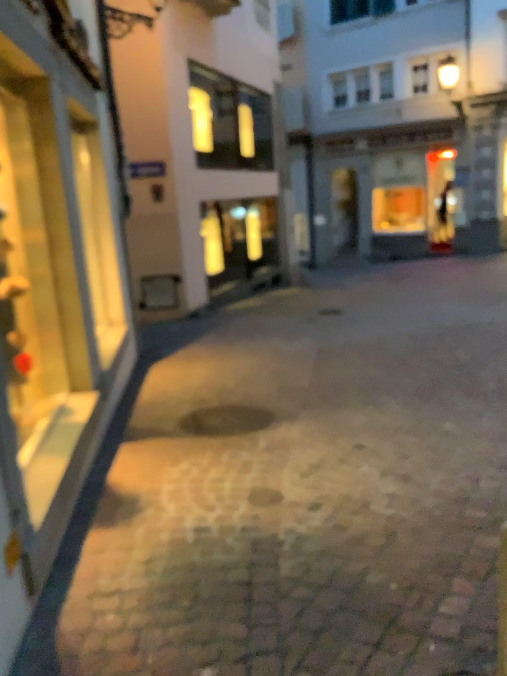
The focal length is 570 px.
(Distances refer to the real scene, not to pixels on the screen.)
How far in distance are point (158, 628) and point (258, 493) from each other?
3.48 feet

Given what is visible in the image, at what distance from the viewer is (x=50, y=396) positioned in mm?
3523

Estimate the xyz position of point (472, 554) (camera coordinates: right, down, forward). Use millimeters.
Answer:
(824, 838, 2127)

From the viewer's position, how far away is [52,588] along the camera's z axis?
7.18 ft

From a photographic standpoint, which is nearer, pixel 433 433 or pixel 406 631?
pixel 406 631

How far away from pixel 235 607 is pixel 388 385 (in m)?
2.86

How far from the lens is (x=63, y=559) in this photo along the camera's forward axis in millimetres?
2352

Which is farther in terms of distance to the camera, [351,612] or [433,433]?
[433,433]

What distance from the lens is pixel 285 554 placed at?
2.35m

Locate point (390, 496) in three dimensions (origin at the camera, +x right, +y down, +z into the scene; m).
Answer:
(0.66, 0.79, 2.71)

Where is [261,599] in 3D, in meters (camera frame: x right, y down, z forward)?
(0.03, 0.98, 2.08)

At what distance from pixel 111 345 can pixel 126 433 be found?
1081mm

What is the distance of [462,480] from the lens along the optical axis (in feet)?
8.96

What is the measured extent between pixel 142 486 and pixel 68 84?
2.63 m

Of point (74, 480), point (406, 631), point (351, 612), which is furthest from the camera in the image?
point (74, 480)

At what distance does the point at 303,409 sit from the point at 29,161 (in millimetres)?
2518

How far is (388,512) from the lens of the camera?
2559mm

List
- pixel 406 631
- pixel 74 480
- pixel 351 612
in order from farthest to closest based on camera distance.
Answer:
pixel 74 480 > pixel 351 612 > pixel 406 631

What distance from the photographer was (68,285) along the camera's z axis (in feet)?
11.7

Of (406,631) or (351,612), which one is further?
(351,612)

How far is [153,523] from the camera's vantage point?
268 cm

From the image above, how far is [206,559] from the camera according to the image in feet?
7.73

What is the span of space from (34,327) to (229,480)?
159 cm
